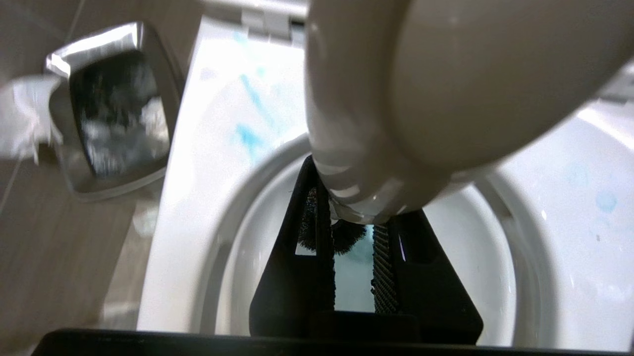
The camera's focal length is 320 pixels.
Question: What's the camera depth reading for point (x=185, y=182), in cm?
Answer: I'd say 26.8 cm.

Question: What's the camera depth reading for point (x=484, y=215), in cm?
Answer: I'd say 30.9 cm.

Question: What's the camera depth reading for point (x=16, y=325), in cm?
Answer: I'd say 51.3 cm.

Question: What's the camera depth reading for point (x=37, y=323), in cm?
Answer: I'd say 54.8 cm.

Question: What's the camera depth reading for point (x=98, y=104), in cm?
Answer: I'd say 47.4 cm.

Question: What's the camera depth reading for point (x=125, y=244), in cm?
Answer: I'd say 70.8 cm.

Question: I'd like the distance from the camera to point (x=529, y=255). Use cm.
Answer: The depth is 26.8 cm.

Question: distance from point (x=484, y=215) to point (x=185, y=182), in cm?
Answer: It's about 27.7 cm.

